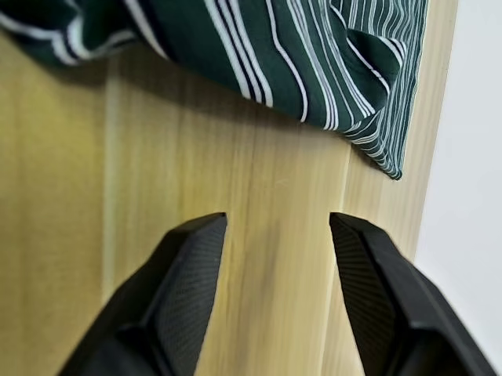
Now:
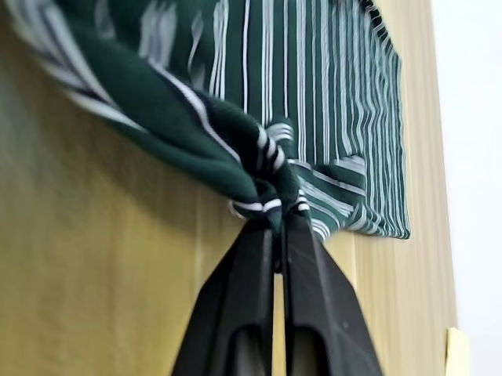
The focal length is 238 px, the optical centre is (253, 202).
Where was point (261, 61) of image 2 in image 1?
out of view
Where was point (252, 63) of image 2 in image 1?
out of view
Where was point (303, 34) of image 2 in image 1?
out of view
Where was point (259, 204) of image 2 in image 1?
moved
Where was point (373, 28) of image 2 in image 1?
out of view
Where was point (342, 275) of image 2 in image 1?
on the gripper
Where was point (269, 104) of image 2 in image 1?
out of view
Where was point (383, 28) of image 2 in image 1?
out of view
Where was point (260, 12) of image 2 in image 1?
out of view
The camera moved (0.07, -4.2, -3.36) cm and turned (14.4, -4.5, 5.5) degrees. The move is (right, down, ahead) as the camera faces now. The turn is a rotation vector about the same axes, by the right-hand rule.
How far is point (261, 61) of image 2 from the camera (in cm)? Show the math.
Match in image 1: out of view, so can't triangulate
Depth by eye ≈ 15.8 cm
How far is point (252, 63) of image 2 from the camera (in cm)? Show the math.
Match in image 1: out of view, so can't triangulate
Depth by eye ≈ 15.2 cm
